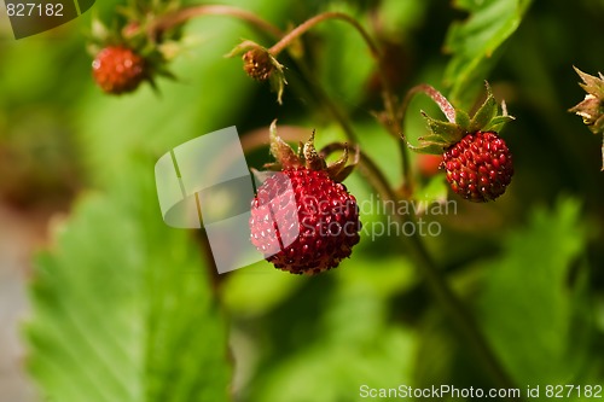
- Give me the width of the wild strawberry located at (305, 213), please.
- About 1.3 centimetres
- The wild strawberry located at (305, 213) length?
- About 1.8 centimetres
